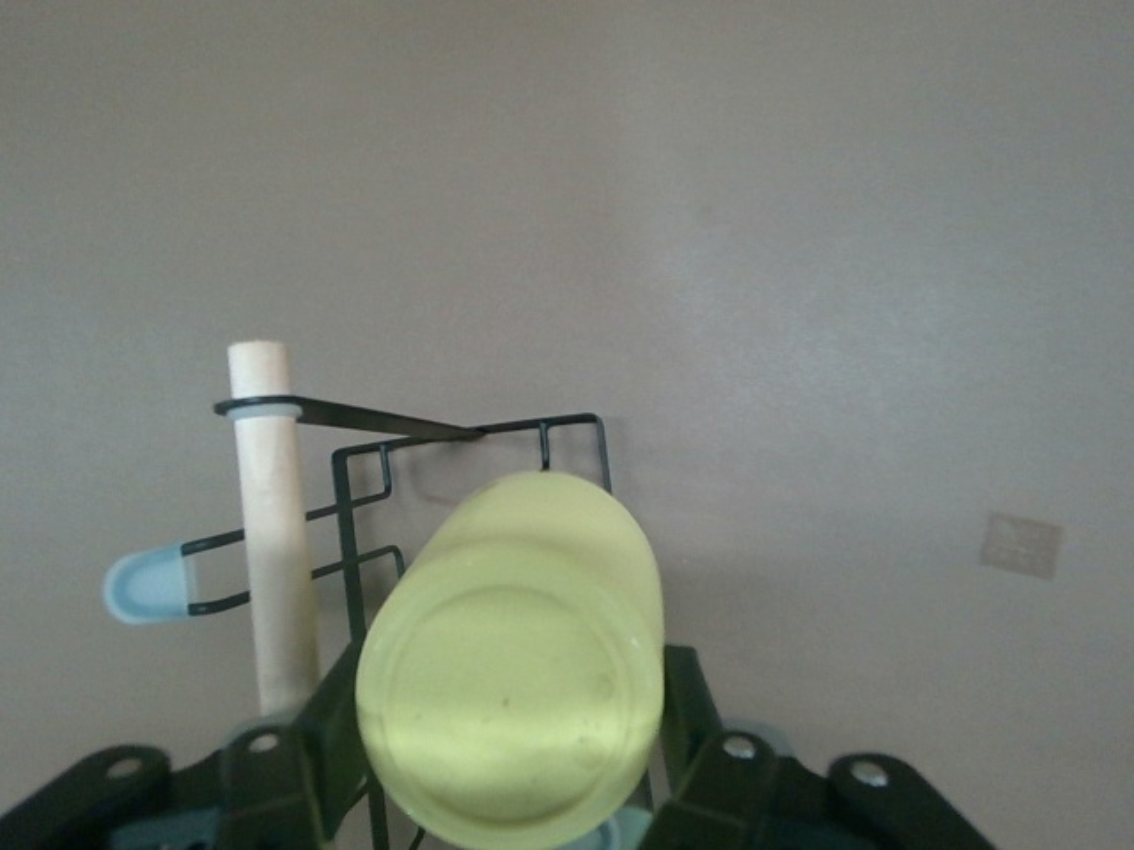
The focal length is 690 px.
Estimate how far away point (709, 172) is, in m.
0.321
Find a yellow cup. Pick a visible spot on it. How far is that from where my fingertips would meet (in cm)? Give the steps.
Where the fingertips would meet: pixel (526, 677), depth ~ 16.4 cm
Yellow cup: pixel (509, 682), depth ~ 12.7 cm
Forward = object depth - fingertip depth = 12.7 - 16.4 = -3.7 cm
Right of the fingertips ~ -0.1 cm
Down from the fingertips ~ -1.3 cm
Straight-line distance = sqrt(forward**2 + right**2 + down**2) = sqrt((-3.7)**2 + (-0.1)**2 + (-1.3)**2) = 3.9 cm
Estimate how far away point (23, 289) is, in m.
0.375
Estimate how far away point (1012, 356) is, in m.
0.296
